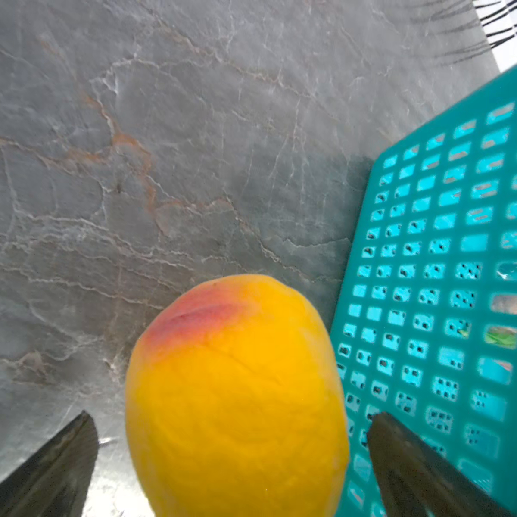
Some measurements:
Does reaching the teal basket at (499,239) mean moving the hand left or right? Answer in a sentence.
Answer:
Relative to the end effector, the teal basket at (499,239) falls on the right.
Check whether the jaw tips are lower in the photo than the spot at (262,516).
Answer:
No.
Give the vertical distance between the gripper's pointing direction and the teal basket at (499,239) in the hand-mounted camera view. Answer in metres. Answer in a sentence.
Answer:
To bring the jaws onto the teal basket at (499,239) vertically in the wrist view, the gripper should travel 0.050 metres up.
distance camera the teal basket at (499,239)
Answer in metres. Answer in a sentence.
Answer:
By my estimate, the teal basket at (499,239) is 0.097 metres from the camera.
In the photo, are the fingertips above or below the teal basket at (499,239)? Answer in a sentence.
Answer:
The fingertips appear below the teal basket at (499,239) in the photo.
